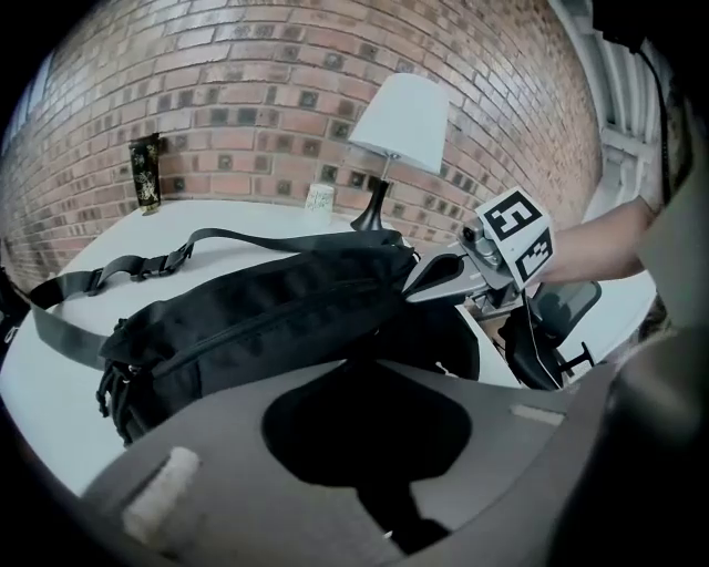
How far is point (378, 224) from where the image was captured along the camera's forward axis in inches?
16.79

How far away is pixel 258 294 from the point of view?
0.403ft

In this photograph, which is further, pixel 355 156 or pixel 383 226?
pixel 383 226

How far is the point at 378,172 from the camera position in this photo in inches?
17.35

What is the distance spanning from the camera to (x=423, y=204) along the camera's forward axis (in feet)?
1.78

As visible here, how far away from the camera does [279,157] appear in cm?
35.5

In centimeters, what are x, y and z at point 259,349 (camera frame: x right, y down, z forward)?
(-6.1, 4.4, 9.4)

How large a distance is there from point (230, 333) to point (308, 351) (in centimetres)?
5.4

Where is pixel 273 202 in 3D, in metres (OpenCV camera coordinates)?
(-0.238, -0.228, 0.426)

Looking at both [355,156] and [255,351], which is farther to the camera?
[355,156]

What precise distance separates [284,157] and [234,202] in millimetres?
184

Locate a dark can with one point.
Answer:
(145, 175)

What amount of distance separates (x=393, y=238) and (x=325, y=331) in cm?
29.3

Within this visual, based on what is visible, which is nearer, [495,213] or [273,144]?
[495,213]

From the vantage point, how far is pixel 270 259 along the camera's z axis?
0.24 metres

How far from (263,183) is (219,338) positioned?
457 millimetres

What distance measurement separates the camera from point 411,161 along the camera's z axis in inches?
11.26

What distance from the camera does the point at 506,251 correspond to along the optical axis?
13.9 cm
